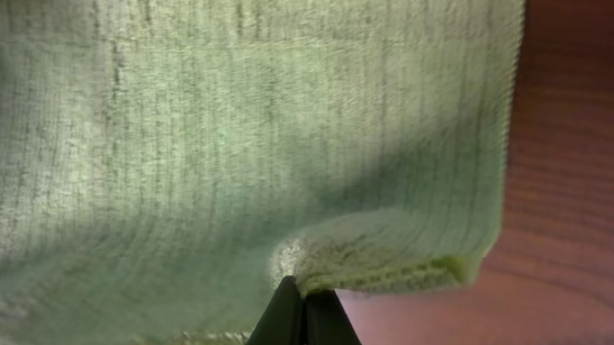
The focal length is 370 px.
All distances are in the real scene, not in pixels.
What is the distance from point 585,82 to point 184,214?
172 mm

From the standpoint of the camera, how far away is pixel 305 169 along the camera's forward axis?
0.156 meters

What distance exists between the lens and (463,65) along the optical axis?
0.463ft

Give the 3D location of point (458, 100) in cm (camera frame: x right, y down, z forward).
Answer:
(6.0, -2.9, 14.4)

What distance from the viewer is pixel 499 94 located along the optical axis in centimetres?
14.3

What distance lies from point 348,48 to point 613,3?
0.094 meters

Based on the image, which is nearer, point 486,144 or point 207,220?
point 486,144

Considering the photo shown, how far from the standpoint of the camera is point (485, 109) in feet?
0.475

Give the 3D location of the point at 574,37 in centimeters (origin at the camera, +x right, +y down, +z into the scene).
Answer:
(9.8, -5.0, 13.3)

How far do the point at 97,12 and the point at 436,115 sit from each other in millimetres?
146

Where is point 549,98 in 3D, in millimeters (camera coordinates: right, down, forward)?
(93, -28, 139)

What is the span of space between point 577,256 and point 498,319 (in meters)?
0.042

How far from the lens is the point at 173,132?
6.29 inches

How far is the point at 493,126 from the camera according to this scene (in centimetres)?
14.6

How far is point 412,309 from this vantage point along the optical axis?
0.168 m

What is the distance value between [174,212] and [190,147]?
0.033 m

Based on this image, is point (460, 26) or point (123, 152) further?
point (123, 152)

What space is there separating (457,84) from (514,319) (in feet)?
0.345

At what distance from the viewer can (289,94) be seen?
0.489ft

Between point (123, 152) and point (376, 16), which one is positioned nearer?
point (376, 16)

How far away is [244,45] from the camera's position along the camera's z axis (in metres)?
0.147
